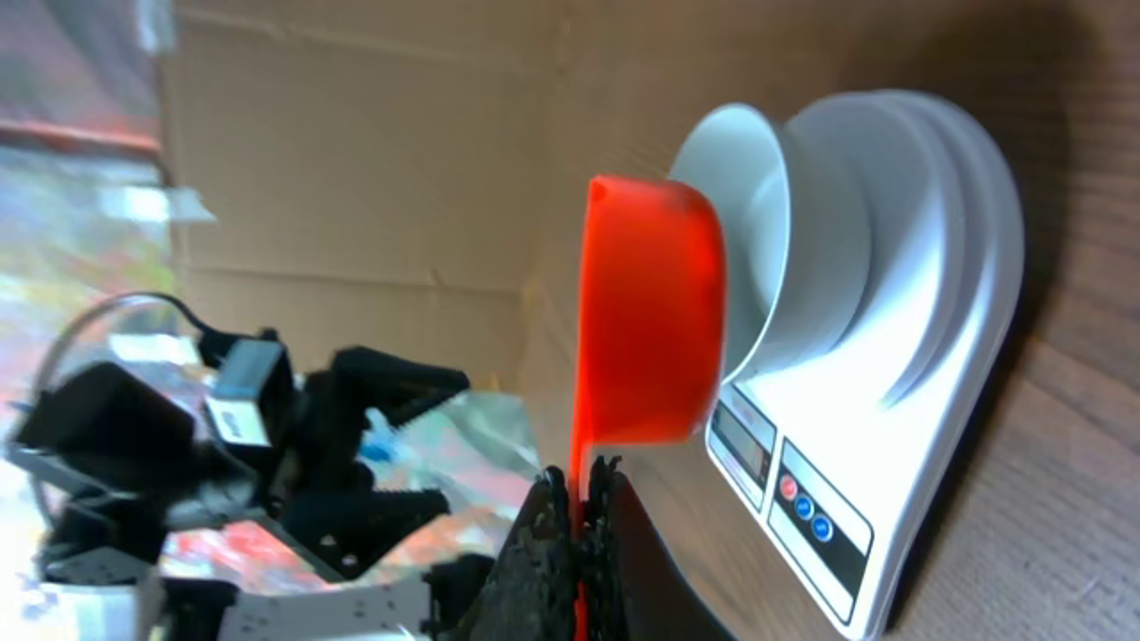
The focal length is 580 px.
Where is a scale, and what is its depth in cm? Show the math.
Pixel: (832, 433)
Edge pixels: (803, 585), (931, 96)
Size in pixels = √((931 − 803)² + (585 − 96)²) = 505 px
Physical size ≈ 22.1 cm
Depth = focal length × physical size ÷ size in pixels = 580 × 22.1 ÷ 505 = 25.4 cm
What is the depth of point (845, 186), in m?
0.210
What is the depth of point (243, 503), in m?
0.331
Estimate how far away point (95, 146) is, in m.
0.879
